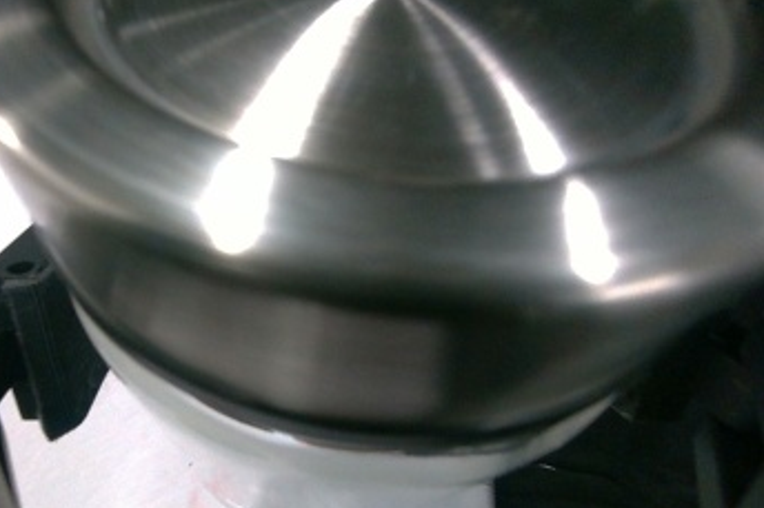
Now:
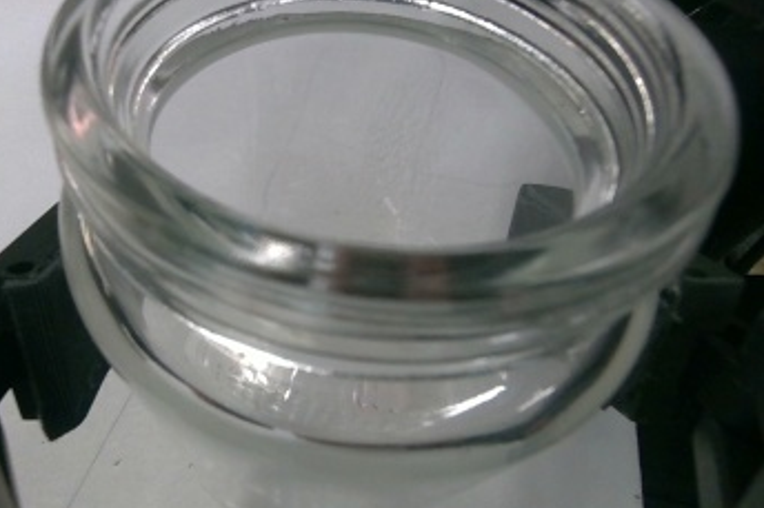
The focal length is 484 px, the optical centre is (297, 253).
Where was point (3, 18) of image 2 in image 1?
out of view
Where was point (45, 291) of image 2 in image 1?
on the gripper
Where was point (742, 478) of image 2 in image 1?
on the gripper
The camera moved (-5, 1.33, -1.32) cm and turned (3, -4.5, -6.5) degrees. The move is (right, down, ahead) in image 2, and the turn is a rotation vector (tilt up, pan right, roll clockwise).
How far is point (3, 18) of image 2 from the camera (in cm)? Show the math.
Match in image 1: out of view, so can't triangulate
Depth ≈ 33.8 cm
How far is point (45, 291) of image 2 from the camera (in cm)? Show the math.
Match in image 1: it moves with the camera, so can't triangulate
Depth ≈ 7.5 cm
